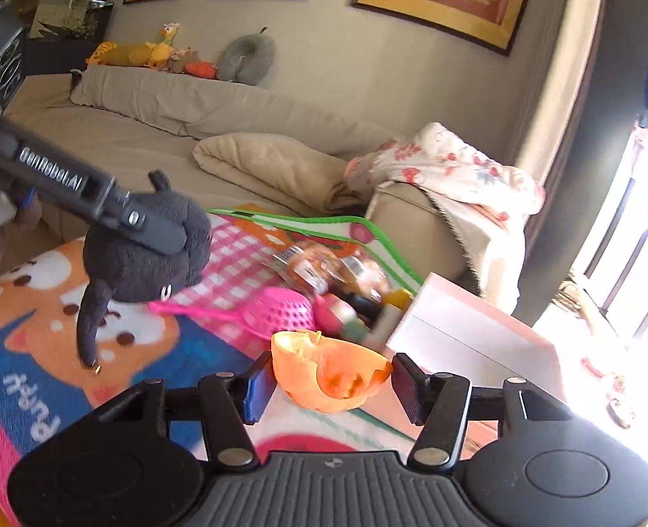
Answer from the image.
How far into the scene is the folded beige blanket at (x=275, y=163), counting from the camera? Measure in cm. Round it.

79

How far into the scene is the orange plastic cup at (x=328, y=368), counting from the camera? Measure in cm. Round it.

12

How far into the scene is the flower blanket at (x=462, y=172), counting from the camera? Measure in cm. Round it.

55

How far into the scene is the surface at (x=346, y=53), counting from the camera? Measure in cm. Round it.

122

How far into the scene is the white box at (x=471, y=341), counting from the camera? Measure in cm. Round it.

39

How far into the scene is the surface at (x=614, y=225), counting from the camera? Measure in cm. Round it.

252

